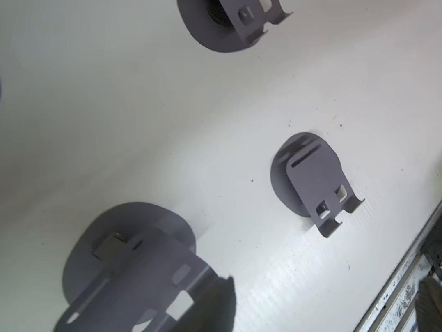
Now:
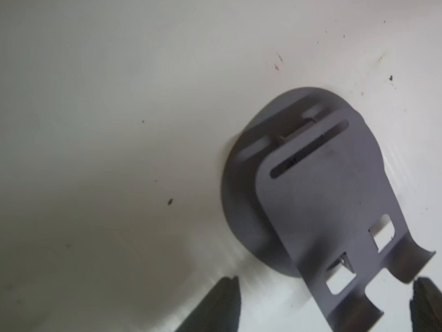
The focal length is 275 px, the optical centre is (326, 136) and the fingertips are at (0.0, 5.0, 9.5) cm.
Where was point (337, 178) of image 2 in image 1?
[319, 169]
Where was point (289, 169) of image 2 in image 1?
[298, 164]
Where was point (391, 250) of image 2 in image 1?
[345, 201]
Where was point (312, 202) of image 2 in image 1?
[309, 179]
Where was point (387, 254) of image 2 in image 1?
[344, 203]
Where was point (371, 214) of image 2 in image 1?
[335, 185]
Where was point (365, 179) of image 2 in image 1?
[331, 169]
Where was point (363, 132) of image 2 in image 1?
[328, 149]
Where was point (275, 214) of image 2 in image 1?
[295, 183]
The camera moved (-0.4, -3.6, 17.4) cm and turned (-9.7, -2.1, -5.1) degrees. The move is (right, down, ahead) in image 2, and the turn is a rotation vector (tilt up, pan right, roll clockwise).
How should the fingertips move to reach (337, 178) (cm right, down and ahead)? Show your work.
Match in image 1: (319, 169)
Lens distortion: small
Without the rotation = (319, 169) rotated by (9.7, 2.1, 5.1) degrees = (328, 122)
Parallax in y = 122 − 178 = -56 px
Pixels from centre = 122 − 136 = -14 px
Depth = (focal length × move down − pixels from centre × move ahead) ÷ parallax = (275 × (-3.6) − (-14) × 17.4) ÷ (-56) = (-990 − (-243.6)) ÷ (-56) = -746.4 ÷ (-56) = 13.3 cm
Right of the camera = (x − centre x) × depth ÷ focal length = (337 − 326) × 13.3 ÷ 275 = 0.5 cm
Down from the camera = (y − centre y) × depth ÷ focal length = (178 − 136) × 13.3 ÷ 275 = 2.0 cm
Offset = (right, down, depth) − fingertips = (0.5, 2.0, 13.3) − (0.0, 5.0, 9.5) = (0.5, -3.0, 3.8) cm
Between the fingers? no
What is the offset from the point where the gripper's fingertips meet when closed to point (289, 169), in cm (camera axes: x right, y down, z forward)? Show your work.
Match in image 1: (298, 164)
Lens distortion: small
Without the rotation = (298, 164) rotated by (9.7, 2.1, 5.1) degrees = (308, 115)
Parallax in y = 115 − 169 = -54 px
Pixels from centre = 115 − 136 = -21 px
Depth = (focal length × move down − pixels from centre × move ahead) ÷ parallax = (275 × (-3.6) − (-21) × 17.4) ÷ (-54) = (-990 − (-365.4)) ÷ (-54) = -624.6 ÷ (-54) = 11.6 cm
Right of the camera = (x − centre x) × depth ÷ focal length = (289 − 326) × 11.6 ÷ 275 = -1.6 cm
Down from the camera = (y − centre y) × depth ÷ focal length = (169 − 136) × 11.6 ÷ 275 = 1.4 cm
Offset = (right, down, depth) − fingertips = (-1.6, 1.4, 11.6) − (0.0, 5.0, 9.5) = (-1.6, -3.6, 2.1) cm
Between the fingers? no
